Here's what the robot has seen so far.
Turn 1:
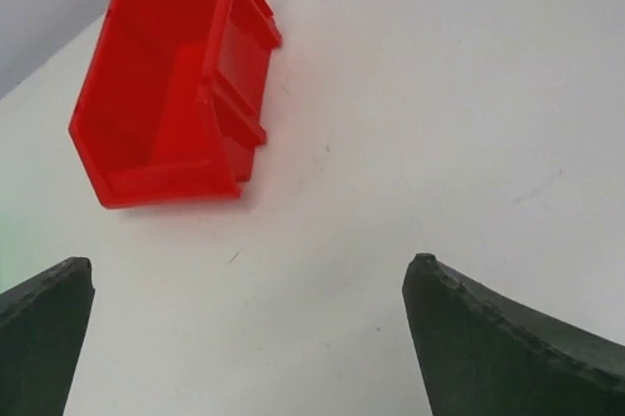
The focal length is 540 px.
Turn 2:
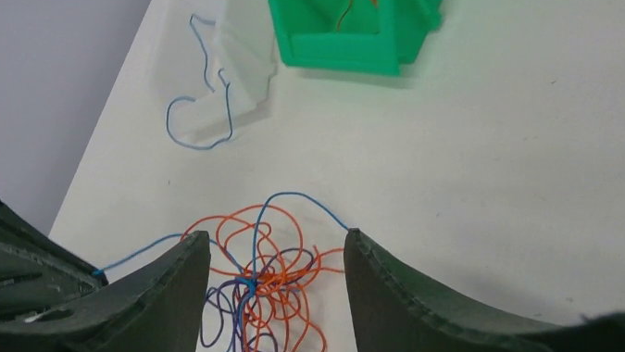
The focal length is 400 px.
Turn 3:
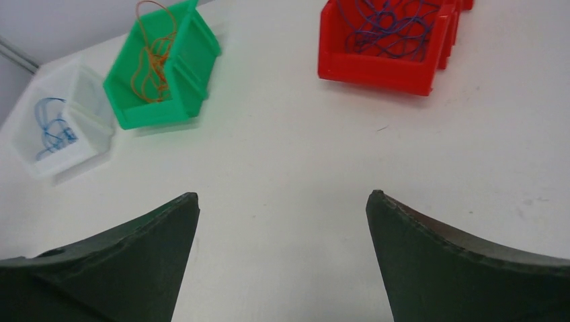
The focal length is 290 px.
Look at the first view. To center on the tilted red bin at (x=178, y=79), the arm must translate left.
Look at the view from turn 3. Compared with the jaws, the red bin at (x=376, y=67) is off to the right.
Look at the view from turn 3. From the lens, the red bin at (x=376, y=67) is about 28.1 centimetres away.
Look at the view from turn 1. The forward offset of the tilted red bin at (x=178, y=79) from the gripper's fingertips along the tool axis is 28.9 centimetres.
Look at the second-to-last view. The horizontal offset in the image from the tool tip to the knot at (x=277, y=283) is 0.2 centimetres to the left.
